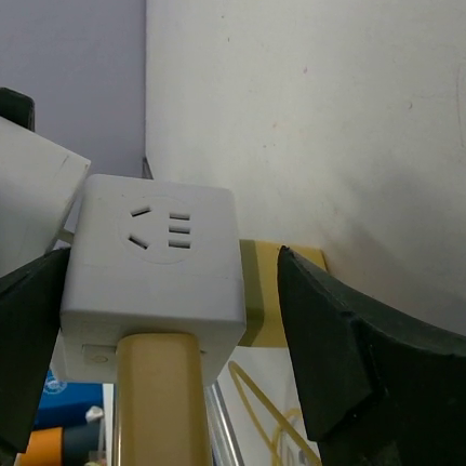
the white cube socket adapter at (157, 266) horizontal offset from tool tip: Left by 0.4 cm
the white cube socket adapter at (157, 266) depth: 13.5 cm
